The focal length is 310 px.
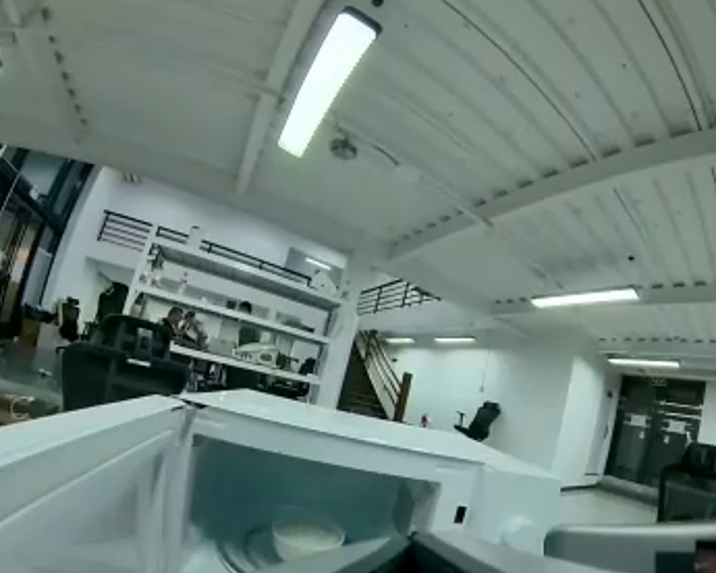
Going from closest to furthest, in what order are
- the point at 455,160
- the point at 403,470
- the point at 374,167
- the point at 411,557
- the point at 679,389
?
the point at 411,557, the point at 403,470, the point at 455,160, the point at 374,167, the point at 679,389

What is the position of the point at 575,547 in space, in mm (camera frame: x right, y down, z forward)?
(95, 110, 84)

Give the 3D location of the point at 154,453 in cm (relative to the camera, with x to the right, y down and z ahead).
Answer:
(-18.1, 12.9, 22.6)

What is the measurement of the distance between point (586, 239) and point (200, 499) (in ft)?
11.36

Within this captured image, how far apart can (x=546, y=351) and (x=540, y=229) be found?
259.8 cm

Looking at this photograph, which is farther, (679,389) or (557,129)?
(679,389)

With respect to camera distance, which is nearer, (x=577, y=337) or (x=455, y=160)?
(x=455, y=160)

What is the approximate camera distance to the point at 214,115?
8.546 ft

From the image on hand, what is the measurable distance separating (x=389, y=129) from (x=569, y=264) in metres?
2.44

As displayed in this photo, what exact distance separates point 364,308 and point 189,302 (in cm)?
370.2

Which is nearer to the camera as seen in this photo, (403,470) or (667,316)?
(403,470)

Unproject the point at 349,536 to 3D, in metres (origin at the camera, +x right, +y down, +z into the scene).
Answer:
(-0.030, 0.425, 0.432)

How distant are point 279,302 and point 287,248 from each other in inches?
66.53

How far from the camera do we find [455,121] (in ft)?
7.00

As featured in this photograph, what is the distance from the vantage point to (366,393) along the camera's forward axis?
575.5 cm

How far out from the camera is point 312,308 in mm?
3626

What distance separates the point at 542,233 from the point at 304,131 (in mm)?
2323

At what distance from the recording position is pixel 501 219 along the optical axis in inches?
107.27

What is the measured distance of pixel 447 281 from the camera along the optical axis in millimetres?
4398

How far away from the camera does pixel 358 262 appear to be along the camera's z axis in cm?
393.9

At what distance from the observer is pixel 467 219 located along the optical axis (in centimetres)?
302.5

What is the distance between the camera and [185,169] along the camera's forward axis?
3.32 metres

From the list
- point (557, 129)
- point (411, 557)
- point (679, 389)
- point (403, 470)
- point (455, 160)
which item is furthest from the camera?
point (679, 389)
